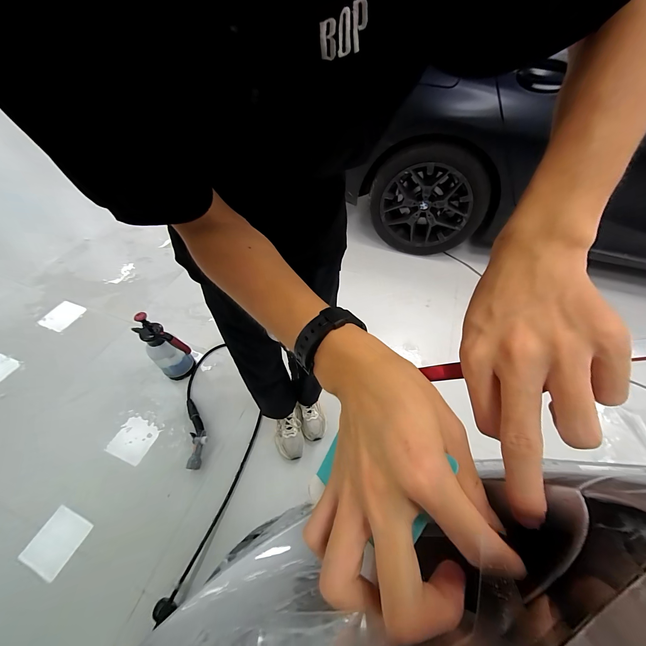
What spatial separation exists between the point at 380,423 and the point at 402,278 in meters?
1.940

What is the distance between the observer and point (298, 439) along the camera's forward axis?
1.111 meters

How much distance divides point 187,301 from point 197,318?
0.164 metres

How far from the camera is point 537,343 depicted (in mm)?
147

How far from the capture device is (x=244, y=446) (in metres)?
1.144

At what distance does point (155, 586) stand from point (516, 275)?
1258 mm

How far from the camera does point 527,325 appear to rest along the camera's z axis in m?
0.152

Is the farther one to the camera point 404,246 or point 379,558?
point 404,246

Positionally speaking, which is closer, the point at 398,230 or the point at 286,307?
the point at 286,307

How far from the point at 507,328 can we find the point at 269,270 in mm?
188

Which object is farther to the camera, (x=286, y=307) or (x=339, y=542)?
(x=286, y=307)

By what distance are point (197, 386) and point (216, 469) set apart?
377 mm

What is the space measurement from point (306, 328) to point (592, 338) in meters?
0.160

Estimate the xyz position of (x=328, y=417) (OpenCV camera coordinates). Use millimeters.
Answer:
(26, 409, 1196)

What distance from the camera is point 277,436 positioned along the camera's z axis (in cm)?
112.0

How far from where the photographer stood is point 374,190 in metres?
1.652

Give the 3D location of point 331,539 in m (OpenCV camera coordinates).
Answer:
(0.004, 0.109, 0.140)

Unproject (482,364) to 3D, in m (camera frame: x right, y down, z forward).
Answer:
(0.093, 0.024, 0.161)

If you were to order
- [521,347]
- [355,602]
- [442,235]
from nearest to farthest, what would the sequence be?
[355,602], [521,347], [442,235]

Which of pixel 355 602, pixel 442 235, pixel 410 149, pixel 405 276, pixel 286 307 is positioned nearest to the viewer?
pixel 355 602

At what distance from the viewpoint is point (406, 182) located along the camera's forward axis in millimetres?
1762

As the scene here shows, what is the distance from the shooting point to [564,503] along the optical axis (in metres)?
0.138

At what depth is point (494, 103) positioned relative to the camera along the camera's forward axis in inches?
48.18
